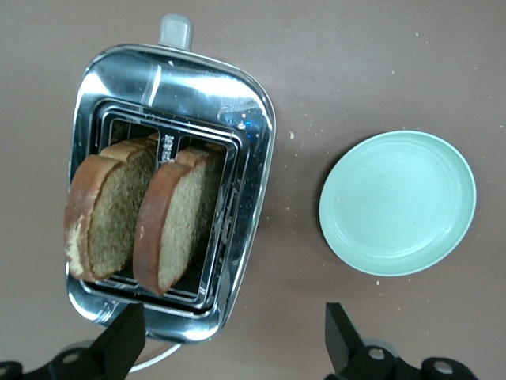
Between the bread slice at (109, 184) and the toaster at (166, 90), which object is the closer one to the gripper's fingertips?
the bread slice
Would a leftward move of the gripper carry it toward the mint-green plate at (398, 201)? Yes or no?
no
The mint-green plate at (398, 201) remains still. In the picture, must the toaster at (166, 90) travel down or up to get to it?
down
If the gripper picked up the toaster at (166, 90), would it bring it closer to the camera or farther from the camera to place it at the mint-green plate at (398, 201)?
farther
